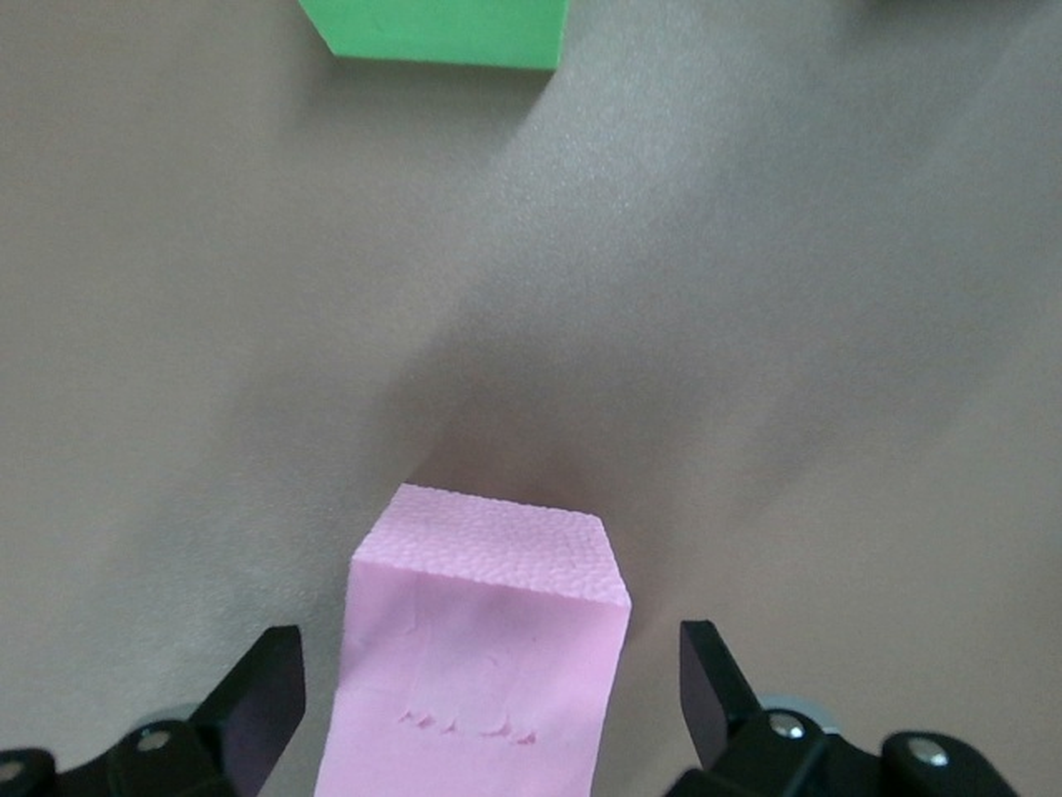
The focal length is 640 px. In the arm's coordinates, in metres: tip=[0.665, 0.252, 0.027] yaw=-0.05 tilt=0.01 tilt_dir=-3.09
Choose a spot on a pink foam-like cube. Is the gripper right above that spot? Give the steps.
Pink foam-like cube: pixel (488, 606)
Spot straight below the gripper: (492, 635)
Offset right in the picture: about 0.001 m
Offset up in the picture: about 0.020 m
Picture right, in the arm's axes = (cos(yaw), sin(yaw)) = (cos(-0.05), sin(-0.05)) = (0.999, -0.050)
Picture up, in the arm's axes = (-sin(yaw), cos(yaw)) = (0.050, 0.999)
Move = offset right * picture right + offset up * picture up = 0.001 * (0.999, -0.050) + 0.020 * (0.050, 0.999) = (0.002, 0.020) m
New position = tip + move = (0.665, 0.252) + (0.002, 0.020) = (0.667, 0.272) m
Distance to move = sqrt(0.002^2 + 0.020^2) = 0.02010 m
Lined up (within 0.02 m)? 0.02010 >= 0.02, so no
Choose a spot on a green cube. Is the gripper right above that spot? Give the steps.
Green cube: pixel (518, 34)
Spot straight below the gripper: (492, 635)
Offset right in the picture: about 0.009 m
Offset up in the picture: about 0.149 m
Picture right, in the arm's axes = (cos(yaw), sin(yaw)) = (cos(-0.05), sin(-0.05)) = (0.999, -0.050)
Picture up, in the arm's axes = (-sin(yaw), cos(yaw)) = (0.050, 0.999)
Move = offset right * picture right + offset up * picture up = 0.009 * (0.999, -0.050) + 0.149 * (0.050, 0.999) = (0.016, 0.148) m
New position = tip + move = (0.665, 0.252) + (0.016, 0.148) = (0.681, 0.400) m
Distance to move = sqrt(0.016^2 + 0.148^2) = 0.149 m
Lined up (within 0.02 m)? 0.149 >= 0.02, so no
